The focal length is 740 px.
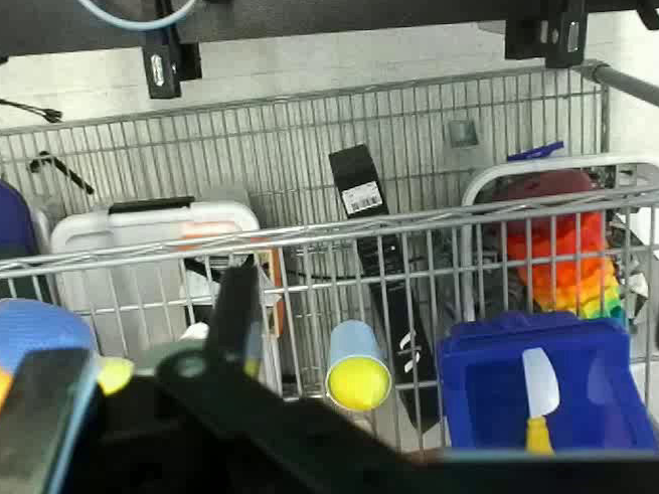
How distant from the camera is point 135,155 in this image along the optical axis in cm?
124.7

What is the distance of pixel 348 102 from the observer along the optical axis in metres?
1.180

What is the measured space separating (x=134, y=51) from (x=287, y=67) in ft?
0.841

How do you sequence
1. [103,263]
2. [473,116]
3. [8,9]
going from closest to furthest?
[8,9] < [103,263] < [473,116]

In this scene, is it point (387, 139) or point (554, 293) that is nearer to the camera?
point (554, 293)

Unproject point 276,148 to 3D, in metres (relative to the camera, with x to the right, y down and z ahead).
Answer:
(-0.089, -0.164, 1.218)

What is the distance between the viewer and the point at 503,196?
42.85 inches

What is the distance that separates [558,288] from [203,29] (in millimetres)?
704

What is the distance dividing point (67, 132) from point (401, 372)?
2.255 ft

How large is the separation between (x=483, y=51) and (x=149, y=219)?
62.4 cm

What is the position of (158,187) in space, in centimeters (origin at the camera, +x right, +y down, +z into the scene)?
(-29.4, -10.3, 126.4)

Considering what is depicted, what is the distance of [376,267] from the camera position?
111.4 cm

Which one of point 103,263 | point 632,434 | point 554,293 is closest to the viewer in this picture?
point 632,434

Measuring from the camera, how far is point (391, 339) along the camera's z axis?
1.156 m

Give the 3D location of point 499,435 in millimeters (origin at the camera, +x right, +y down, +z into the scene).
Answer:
(146, 161, 642)

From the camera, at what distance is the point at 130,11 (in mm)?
480

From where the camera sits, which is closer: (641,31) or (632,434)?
(632,434)

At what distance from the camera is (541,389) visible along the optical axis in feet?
2.040

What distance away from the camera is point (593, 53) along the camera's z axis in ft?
4.055

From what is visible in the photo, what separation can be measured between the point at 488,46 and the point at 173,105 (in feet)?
1.773

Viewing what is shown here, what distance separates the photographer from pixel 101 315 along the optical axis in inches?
41.79

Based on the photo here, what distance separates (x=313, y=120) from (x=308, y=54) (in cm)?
12.1
